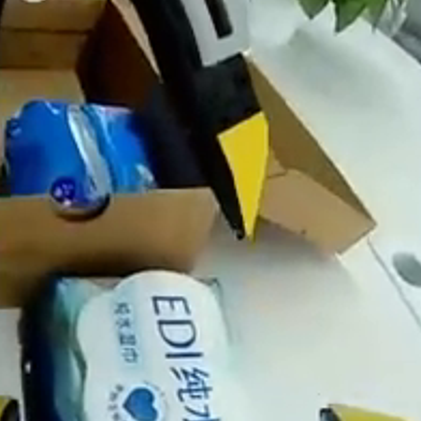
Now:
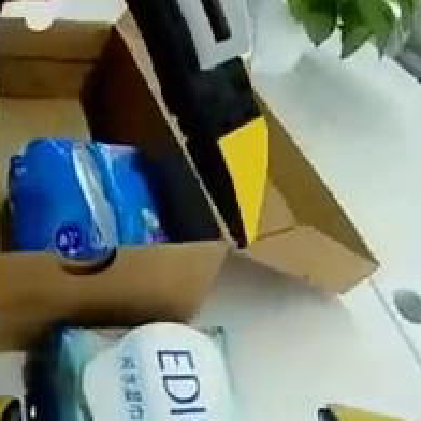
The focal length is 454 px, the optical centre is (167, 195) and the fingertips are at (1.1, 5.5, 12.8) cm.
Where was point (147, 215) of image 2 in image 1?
[142, 169]
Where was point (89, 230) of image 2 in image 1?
[83, 182]
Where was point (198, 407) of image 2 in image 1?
[194, 351]
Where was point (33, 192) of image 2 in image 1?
[28, 150]
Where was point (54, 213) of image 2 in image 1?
[49, 168]
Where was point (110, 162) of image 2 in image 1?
[105, 122]
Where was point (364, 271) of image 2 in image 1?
[361, 229]
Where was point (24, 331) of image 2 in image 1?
[20, 283]
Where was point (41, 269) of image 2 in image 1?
[37, 216]
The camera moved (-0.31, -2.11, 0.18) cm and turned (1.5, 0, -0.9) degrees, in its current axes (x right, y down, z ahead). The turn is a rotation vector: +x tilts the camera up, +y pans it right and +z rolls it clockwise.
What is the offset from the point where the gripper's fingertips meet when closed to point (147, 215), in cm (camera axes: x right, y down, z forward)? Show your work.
Same point in image 1: (142, 169)
Lens distortion: small
With the camera's turn undone = (142, 169) rotated by (-1.5, 0, 0.9) degrees = (142, 181)
Shift in y = 181 − 215 = -34 px
Pixels from centre = 181 − 195 = -14 px
Depth = (focal length × move down − pixels from centre × move ahead) ÷ shift = (454 × (-2.11) − (-14) × 0.18) ÷ (-34) = (-957.94 − (-2.52)) ÷ (-34) = -955.42 ÷ (-34) = 28.1 cm
Right of the camera = (x − centre x) × depth ÷ focal length = (147 − 167) × 28.1 ÷ 454 = -1.2 cm
Down from the camera = (y − centre y) × depth ÷ focal length = (215 − 195) × 28.1 ÷ 454 = 1.2 cm
Offset = (right, down, depth) − fingertips = (-1.2, 1.2, 28.1) − (1.1, 5.5, 12.8) = (-2.3, -4.3, 15.3) cm
Between the fingers? no
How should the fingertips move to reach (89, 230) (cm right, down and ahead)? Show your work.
Same point in image 1: (83, 182)
Lens distortion: small
With the camera's turn undone = (83, 182) rotated by (-1.5, 0, 0.9) degrees = (83, 193)
Shift in y = 193 − 230 = -37 px
Pixels from centre = 193 − 195 = -2 px
Depth = (focal length × move down − pixels from centre × move ahead) ÷ shift = (454 × (-2.11) − (-2) × 0.18) ÷ (-37) = (-957.94 − (-0.36)) ÷ (-37) = -957.58 ÷ (-37) = 25.9 cm
Right of the camera ≈ -4.6 cm
Down from the camera ≈ 2.0 cm
Offset = (right, down, depth) − fingertips = (-4.6, 2.0, 25.9) − (1.1, 5.5, 12.8) = (-5.7, -3.5, 13.1) cm
Between the fingers? no
